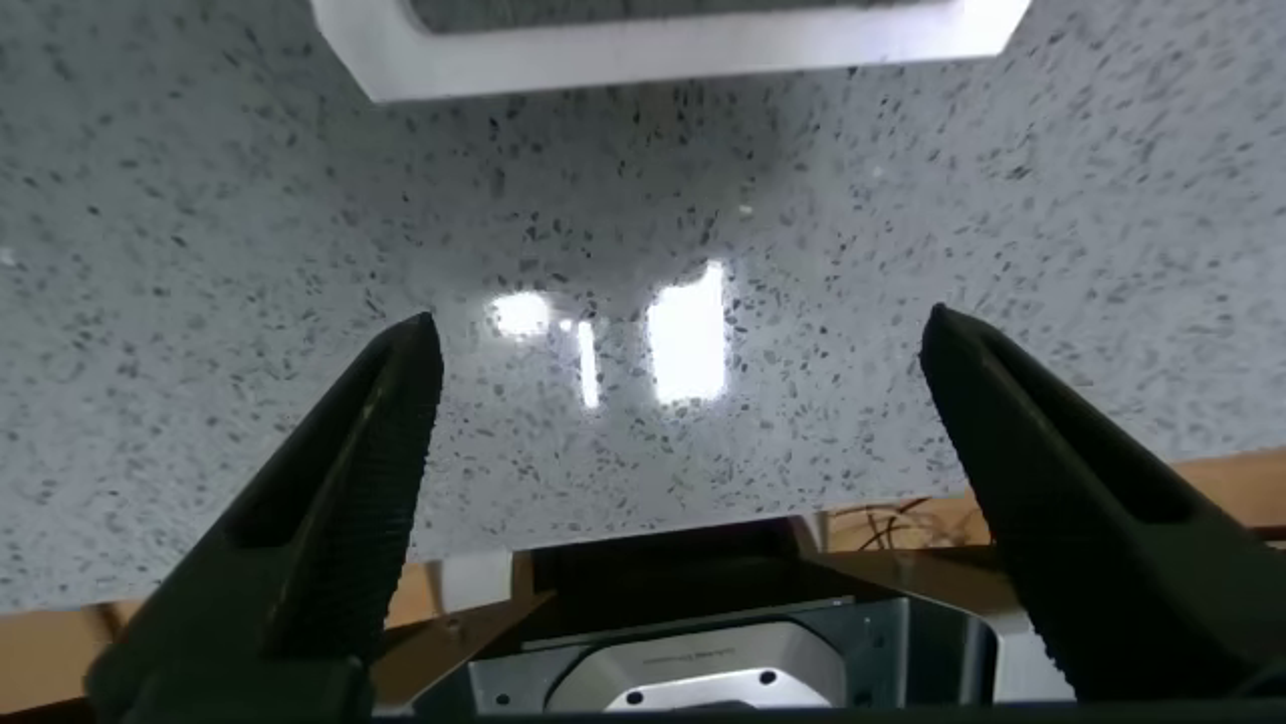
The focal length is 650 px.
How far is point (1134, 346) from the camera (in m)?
0.21
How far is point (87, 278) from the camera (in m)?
0.16
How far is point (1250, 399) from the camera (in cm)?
21.9
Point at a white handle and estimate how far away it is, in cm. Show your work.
Position in the image: (408, 63)
Edge pixels: (336, 51), (999, 51)
Size in pixels = 999 - 336 = 663 px
Real size ≈ 13.4 cm
Depth = focal length × real size / size in pixels = 650 × 13.4 / 663 = 13.1 cm
